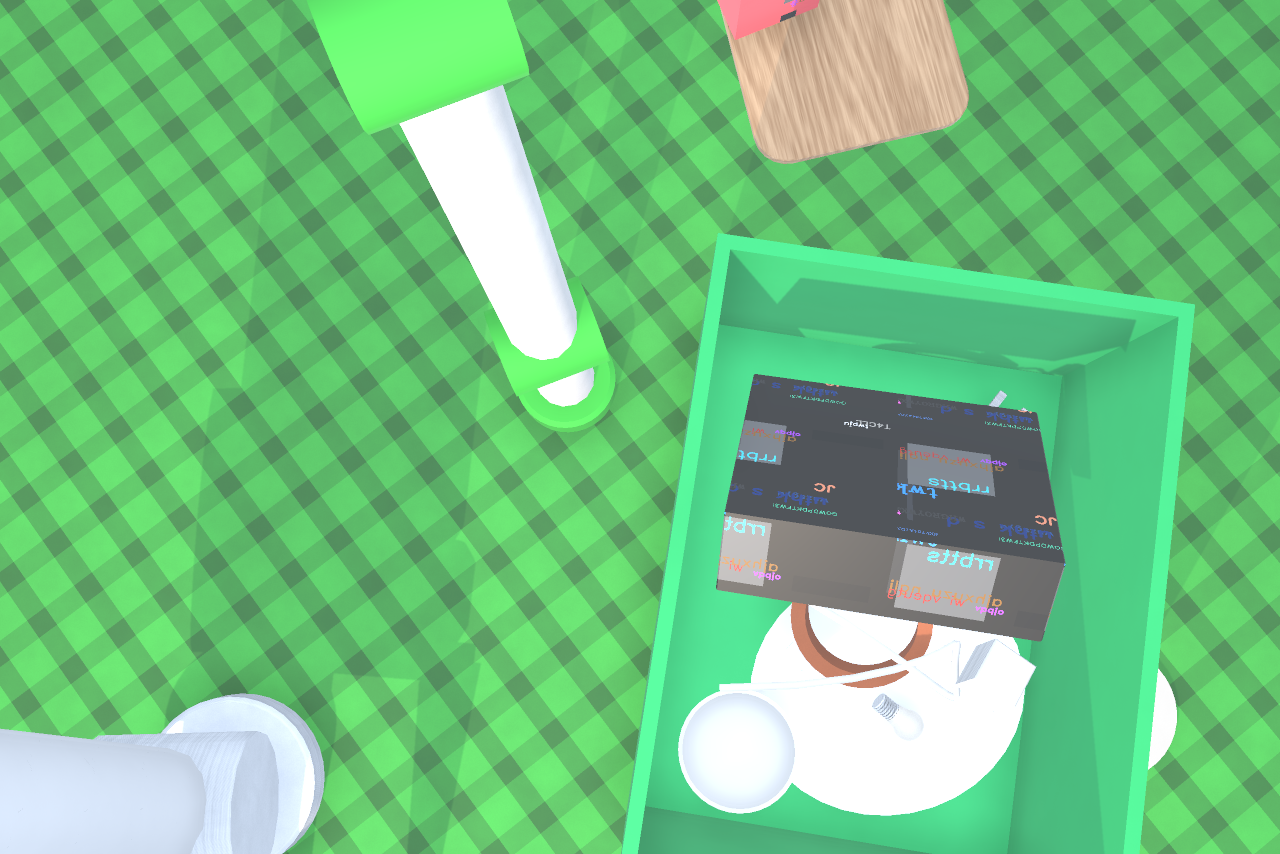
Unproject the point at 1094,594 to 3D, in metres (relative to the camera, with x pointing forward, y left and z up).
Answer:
(0.820, -0.309, -0.114)

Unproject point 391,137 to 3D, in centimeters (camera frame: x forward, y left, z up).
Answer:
(100.1, 20.6, 24.0)

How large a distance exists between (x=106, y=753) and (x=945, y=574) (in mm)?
477

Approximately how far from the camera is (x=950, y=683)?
0.877 meters

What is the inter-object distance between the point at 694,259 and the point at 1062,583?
37.9cm

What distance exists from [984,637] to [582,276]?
1.373ft

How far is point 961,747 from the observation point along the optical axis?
34.72 inches

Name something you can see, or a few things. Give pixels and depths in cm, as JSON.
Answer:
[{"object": "box", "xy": [893, 508], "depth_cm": 71.4}, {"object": "bowl", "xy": [738, 751], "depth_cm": 87.4}]

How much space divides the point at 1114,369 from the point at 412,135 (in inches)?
22.18

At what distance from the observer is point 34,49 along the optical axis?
3.332 feet

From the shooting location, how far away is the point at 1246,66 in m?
1.000

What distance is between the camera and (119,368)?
0.979 m

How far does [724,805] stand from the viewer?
855 mm

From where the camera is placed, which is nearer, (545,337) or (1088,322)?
(545,337)

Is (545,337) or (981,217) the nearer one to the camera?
(545,337)

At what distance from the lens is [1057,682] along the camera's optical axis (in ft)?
2.839

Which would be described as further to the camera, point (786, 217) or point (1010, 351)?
point (786, 217)

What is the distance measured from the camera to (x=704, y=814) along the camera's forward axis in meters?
0.924
